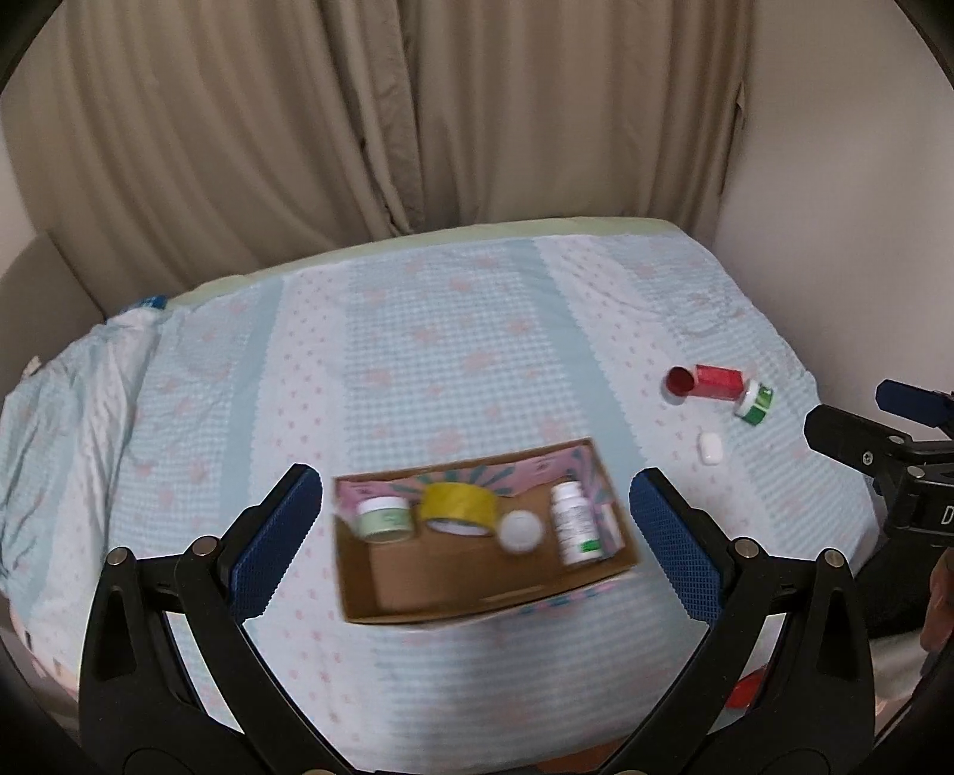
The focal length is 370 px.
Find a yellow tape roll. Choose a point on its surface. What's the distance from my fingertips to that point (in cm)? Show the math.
Where the fingertips would meet: pixel (474, 467), depth ≈ 13.1 cm
Yellow tape roll: pixel (452, 507), depth ≈ 40.8 cm
Forward = object depth - fingertip depth = 40.8 - 13.1 = 27.7 cm
Right of the fingertips ≈ -2.7 cm
Down from the fingertips ≈ 12.3 cm
Distance = √(forward² + right² + down²) = √(27.7² + (-2.7)² + 12.3²) = 30.4 cm
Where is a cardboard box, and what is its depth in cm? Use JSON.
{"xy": [429, 577], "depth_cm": 42.4}
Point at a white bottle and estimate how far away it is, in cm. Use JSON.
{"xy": [578, 536], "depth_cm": 42.1}
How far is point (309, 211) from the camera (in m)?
0.753
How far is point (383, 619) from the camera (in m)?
0.310
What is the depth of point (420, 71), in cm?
59.5
